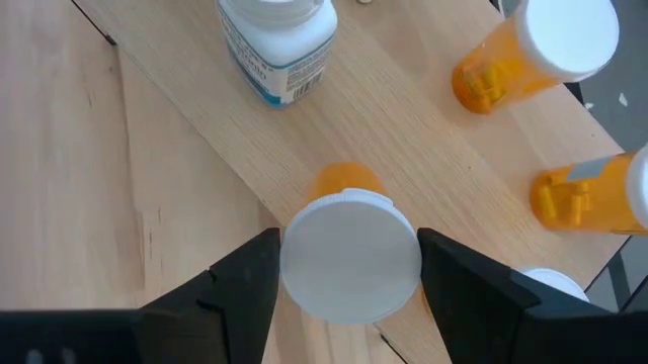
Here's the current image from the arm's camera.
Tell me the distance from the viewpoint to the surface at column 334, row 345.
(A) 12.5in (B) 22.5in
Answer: A
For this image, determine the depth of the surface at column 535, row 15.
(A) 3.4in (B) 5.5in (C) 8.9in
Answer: B
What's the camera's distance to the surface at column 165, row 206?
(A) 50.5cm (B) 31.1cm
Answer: B
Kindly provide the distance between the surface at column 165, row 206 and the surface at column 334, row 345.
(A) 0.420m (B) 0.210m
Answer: B
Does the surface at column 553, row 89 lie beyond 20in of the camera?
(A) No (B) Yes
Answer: A
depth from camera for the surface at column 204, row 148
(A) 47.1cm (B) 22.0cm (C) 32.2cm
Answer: C
